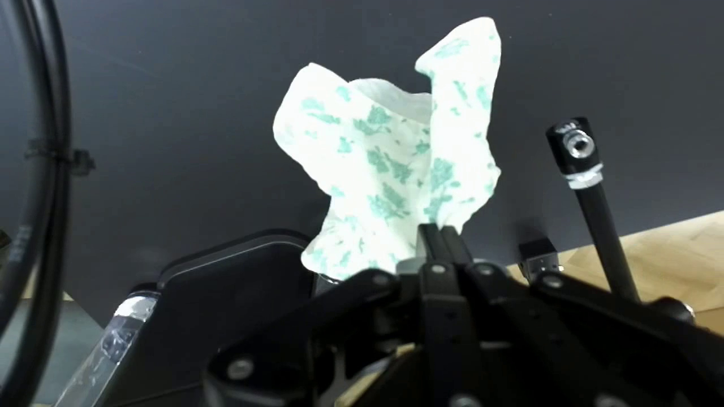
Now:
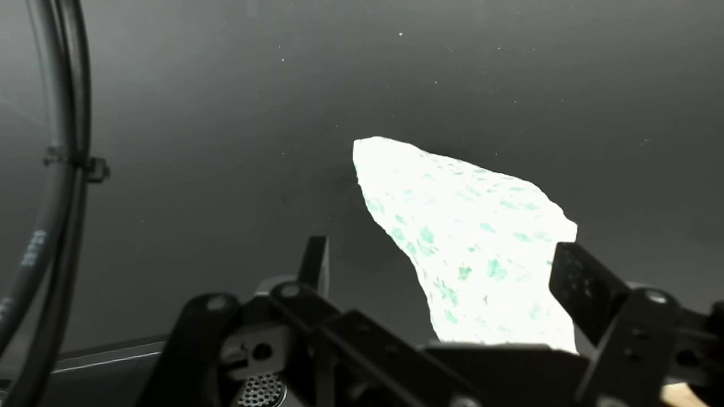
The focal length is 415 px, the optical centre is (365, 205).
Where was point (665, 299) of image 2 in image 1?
on the gripper
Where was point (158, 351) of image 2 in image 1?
[263, 245]
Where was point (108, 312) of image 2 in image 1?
[215, 219]
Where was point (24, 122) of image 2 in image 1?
[106, 62]
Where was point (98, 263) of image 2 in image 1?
[198, 178]
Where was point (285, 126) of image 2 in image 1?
[341, 23]
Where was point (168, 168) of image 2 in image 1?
[240, 84]
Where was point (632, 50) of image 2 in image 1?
out of view
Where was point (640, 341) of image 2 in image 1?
on the gripper
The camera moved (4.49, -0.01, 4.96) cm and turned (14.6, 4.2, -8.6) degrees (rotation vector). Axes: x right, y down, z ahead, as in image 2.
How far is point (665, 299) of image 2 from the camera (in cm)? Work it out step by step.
In image 1: it moves with the camera, so can't triangulate
Depth ≈ 11.6 cm
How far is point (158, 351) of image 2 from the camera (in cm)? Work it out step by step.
In image 1: (263, 245)
Lens distortion: small
Corrected for the turn = (263, 245) rotated by (-14.6, -4.2, 8.6) degrees = (210, 339)
Parallax in x = 210 − 158 = 52 px
Pixels from centre = 210 − 365 = -155 px
Depth = (focal length × move right − pixels from centre × move ahead) ÷ parallax = (415 × 4.49 − (-155) × 4.96) ÷ 52 = (1863.35 − (-768.8)) ÷ 52 = 2632.15 ÷ 52 = 50.6 cm
